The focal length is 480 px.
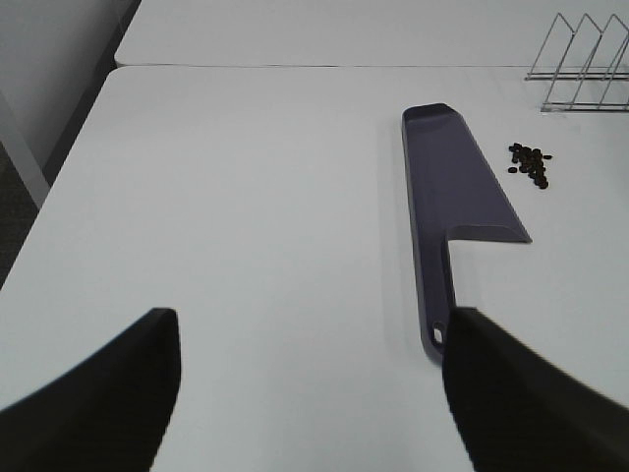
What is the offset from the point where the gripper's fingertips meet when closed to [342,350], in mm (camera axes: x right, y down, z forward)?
(23, 71, 247)

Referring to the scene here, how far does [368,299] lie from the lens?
0.398 metres

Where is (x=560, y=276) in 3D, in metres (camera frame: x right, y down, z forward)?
(0.208, 0.052, 0.411)

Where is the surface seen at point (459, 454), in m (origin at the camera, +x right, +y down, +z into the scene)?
(0.096, 0.157, 0.320)

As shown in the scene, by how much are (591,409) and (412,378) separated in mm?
293

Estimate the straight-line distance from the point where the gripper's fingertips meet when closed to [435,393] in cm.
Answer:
26.0

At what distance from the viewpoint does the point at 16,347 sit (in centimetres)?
37.2

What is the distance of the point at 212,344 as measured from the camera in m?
0.373

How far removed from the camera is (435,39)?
2.203ft

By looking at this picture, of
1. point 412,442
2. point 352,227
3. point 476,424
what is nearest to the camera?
point 476,424

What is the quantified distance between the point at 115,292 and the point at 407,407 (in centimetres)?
24.8

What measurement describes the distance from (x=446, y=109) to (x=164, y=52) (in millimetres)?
379

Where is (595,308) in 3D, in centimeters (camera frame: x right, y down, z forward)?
(22.6, 7.5, 39.2)

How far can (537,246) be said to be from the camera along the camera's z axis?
43.2 centimetres

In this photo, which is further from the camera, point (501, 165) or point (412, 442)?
point (501, 165)

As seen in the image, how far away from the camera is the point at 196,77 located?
616 mm

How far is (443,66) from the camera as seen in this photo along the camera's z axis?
24.74 inches

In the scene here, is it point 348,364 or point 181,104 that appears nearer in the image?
point 348,364

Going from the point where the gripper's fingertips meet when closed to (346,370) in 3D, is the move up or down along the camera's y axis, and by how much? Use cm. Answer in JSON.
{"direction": "down", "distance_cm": 8.3}

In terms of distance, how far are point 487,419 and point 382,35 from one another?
2.149 ft

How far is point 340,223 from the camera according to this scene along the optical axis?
453 millimetres

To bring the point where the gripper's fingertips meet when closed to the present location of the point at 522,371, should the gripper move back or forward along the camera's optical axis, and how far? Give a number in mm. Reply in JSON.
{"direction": "back", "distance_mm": 33}

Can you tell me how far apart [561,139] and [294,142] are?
0.289 meters

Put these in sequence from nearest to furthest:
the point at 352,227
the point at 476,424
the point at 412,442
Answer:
the point at 476,424
the point at 412,442
the point at 352,227

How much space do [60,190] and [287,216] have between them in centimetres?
22.9

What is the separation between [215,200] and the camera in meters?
0.475
